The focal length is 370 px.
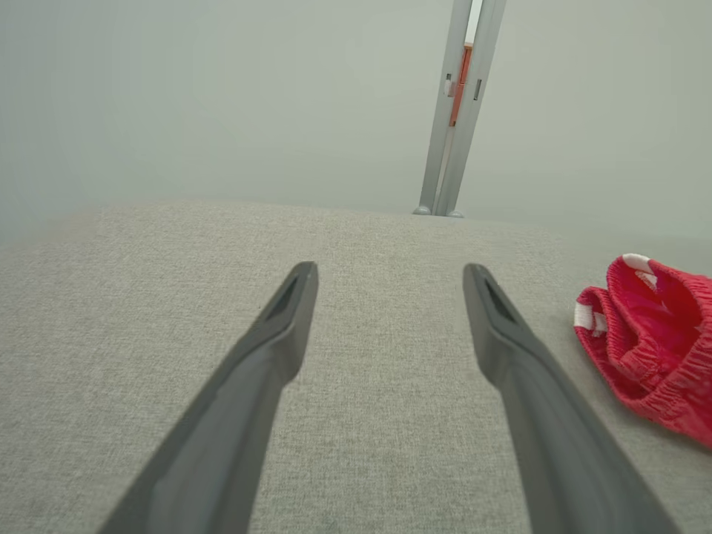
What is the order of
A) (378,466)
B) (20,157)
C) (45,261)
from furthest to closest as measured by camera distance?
(20,157), (45,261), (378,466)

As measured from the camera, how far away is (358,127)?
695mm

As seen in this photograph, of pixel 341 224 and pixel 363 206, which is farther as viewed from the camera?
pixel 363 206

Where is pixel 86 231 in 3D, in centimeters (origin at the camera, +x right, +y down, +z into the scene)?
(-26.9, -3.5, 37.0)

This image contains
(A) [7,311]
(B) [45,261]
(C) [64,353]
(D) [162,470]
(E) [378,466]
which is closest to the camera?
(D) [162,470]

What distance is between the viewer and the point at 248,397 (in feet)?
0.22

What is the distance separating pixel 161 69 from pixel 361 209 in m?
0.45

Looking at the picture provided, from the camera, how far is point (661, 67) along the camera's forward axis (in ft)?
2.02

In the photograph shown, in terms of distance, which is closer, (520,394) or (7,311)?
(520,394)

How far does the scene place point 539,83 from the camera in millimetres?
636

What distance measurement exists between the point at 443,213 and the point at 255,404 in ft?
2.52

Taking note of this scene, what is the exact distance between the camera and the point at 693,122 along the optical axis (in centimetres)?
66.9

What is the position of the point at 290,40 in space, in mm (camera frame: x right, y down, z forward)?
(-113, -392, 613)

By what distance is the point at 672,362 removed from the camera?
19.6 centimetres

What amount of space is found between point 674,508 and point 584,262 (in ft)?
0.81

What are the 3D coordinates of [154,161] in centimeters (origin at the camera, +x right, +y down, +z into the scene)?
(-39.9, -21.1, 73.1)

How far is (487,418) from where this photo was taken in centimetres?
21.4

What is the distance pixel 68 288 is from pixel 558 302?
40.3cm

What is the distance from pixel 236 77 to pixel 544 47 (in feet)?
1.81

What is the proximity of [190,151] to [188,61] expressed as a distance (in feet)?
0.53

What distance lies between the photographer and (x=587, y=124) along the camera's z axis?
2.218 ft

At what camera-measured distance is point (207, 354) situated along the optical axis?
243 mm

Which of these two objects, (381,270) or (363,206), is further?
(363,206)
